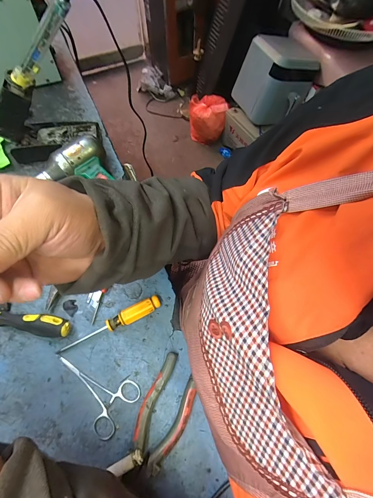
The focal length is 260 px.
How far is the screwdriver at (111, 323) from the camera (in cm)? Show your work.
Opposite edges: (57, 353), (160, 299)
True span across the view ≈ 16.4 cm
Span in pixels = √((160 − 57)² + (353 − 299)²) = 116 px
Depth = focal length × true span / span in pixels = 260 × 16.4 / 116 = 36.8 cm
